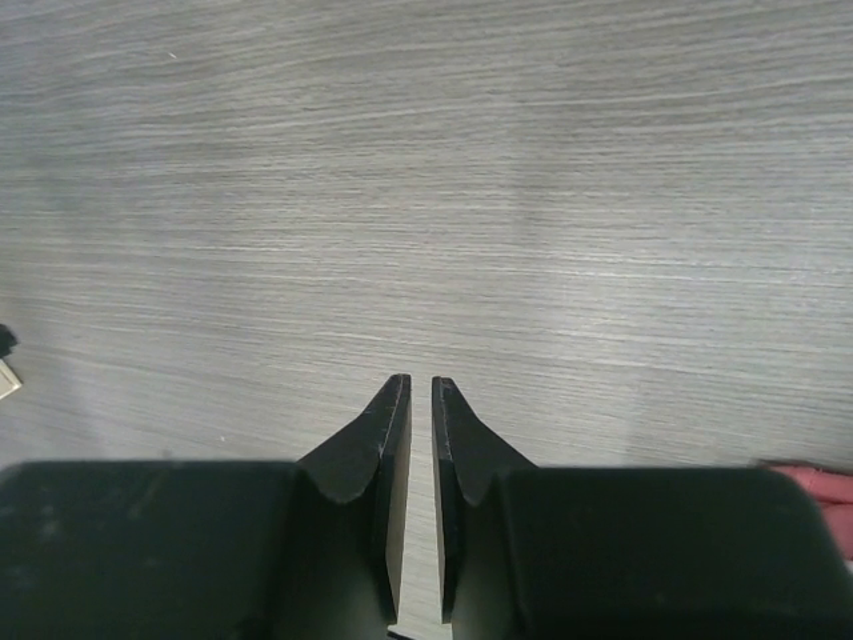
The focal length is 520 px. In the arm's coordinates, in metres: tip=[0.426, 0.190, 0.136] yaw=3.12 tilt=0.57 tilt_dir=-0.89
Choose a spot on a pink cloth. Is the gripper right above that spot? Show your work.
Pink cloth: at (828, 487)
Where the gripper would land: (518, 260)
Gap right in the image: about 0.148 m
Gap up in the image: about -0.084 m
Image right, in the arm's axes = (cos(yaw), sin(yaw)) = (cos(3.12), sin(3.12)) = (-1.000, 0.022)
Image up, in the arm's axes = (-sin(yaw), cos(yaw)) = (-0.022, -1.000)
Move = gap right * image right + gap up * image up = 0.148 * (-1.000, 0.022) + (-0.084) * (-0.022, -1.000) = (-0.146, 0.087) m
Goal = tip + move = (0.426, 0.190) + (-0.146, 0.087) = (0.280, 0.277) m
Distance to move = sqrt((-0.146)^2 + 0.087^2) = 0.170 m
Lined up (within 0.02 m)? 0.170 >= 0.02, so no
